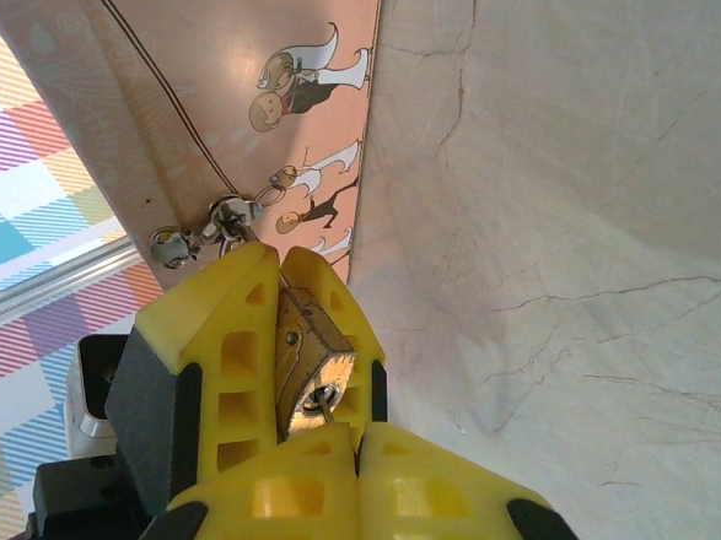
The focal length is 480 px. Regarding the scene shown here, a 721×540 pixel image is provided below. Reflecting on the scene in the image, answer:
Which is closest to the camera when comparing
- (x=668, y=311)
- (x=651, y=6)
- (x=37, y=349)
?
(x=651, y=6)

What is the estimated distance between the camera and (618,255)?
0.102m

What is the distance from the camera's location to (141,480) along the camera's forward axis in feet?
0.351

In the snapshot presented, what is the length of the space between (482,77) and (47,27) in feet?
0.294

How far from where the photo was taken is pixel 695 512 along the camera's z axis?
0.390 feet

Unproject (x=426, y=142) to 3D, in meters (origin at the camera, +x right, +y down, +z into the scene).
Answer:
(0.020, -0.037, 0.143)

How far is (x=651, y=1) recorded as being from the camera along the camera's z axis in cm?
7.4

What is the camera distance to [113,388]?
12.9cm

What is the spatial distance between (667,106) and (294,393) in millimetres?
91

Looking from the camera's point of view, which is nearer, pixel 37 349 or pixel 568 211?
pixel 568 211

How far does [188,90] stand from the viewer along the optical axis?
0.374 feet

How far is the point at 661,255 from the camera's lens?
0.093m

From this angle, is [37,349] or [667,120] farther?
[37,349]

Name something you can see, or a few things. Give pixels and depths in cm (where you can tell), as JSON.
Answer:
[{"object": "key", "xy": [328, 416]}, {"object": "brass padlock", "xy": [302, 351], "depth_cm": 11.2}]

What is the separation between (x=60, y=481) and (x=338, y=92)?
13.5 cm

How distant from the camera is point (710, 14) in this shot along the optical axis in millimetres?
69

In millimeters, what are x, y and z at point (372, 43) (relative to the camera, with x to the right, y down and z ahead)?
(3, -65, 137)

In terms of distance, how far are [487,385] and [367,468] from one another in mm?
120
